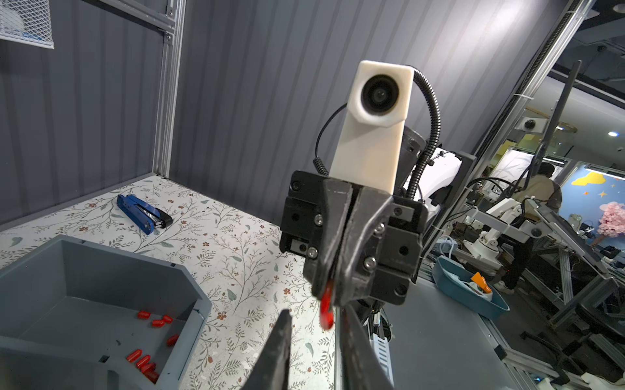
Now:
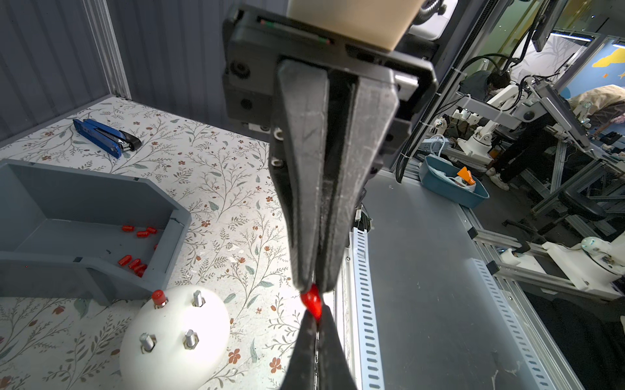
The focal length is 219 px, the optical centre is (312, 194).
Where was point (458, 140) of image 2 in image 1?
[464, 242]
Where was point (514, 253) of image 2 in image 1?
[552, 383]
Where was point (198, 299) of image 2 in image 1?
out of view
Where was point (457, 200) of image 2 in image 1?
[476, 308]
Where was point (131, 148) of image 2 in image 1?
[162, 226]
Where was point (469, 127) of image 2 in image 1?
[472, 229]
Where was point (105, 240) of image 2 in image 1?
[118, 328]
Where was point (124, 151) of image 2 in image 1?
[155, 228]
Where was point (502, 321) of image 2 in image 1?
out of view
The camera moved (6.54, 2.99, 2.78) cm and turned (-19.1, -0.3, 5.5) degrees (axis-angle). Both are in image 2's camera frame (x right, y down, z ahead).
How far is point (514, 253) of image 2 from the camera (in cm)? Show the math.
Same point in image 1: (552, 383)
Lens distortion: small, but non-square pixels can throw off triangulation
Depth by eye ~ 69.0 cm
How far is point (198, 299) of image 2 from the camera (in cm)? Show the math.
Same point in image 1: out of view, so can't triangulate
Depth by eye ~ 26.0 cm
